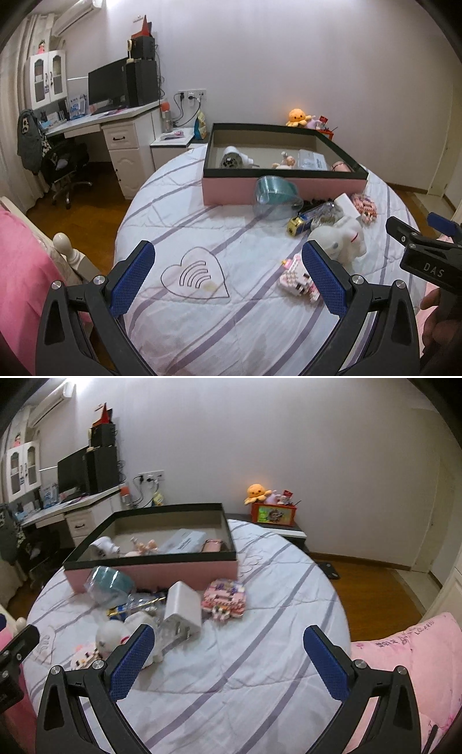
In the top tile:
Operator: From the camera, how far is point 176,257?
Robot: 18.0 cm or so.
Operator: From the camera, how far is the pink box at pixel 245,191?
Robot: 24.6 cm or so.
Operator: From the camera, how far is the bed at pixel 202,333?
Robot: 11.5 cm or so.
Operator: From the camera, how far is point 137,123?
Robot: 100.9 cm or so.
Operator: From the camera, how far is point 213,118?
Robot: 143.9 cm or so.
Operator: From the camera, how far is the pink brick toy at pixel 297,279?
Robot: 13.8 cm or so.
